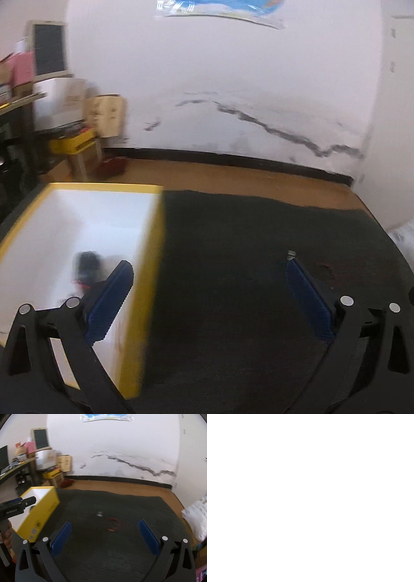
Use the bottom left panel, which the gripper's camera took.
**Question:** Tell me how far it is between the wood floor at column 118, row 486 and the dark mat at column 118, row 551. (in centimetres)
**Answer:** My estimate is 135.7 centimetres.

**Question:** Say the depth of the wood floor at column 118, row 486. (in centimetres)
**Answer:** Roughly 151.0 centimetres from the viewpoint.

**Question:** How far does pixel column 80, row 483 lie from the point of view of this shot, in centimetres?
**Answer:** The camera is 166.4 centimetres from pixel column 80, row 483.

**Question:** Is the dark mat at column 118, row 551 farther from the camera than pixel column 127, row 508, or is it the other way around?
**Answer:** Farther: pixel column 127, row 508

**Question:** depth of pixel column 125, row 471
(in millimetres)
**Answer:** The depth is 1501 millimetres.

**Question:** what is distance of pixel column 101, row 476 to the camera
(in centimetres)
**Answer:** Somewhere near 164.5 centimetres.

